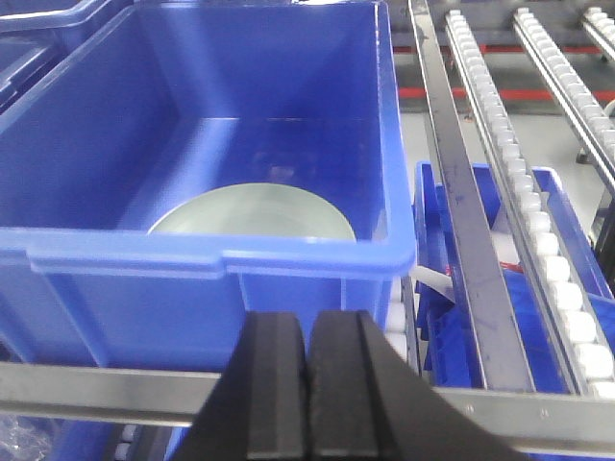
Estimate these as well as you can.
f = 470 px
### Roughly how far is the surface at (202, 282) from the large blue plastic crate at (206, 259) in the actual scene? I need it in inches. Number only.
1.2

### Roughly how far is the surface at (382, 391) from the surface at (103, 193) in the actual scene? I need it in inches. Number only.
20.5

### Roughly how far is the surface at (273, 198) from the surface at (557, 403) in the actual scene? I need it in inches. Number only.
12.7

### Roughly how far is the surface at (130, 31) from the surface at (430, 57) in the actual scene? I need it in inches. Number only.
19.8

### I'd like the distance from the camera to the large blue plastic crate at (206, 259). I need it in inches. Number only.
11.4

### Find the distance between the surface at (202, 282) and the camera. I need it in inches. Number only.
12.3

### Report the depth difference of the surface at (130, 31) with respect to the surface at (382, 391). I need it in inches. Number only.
20.5

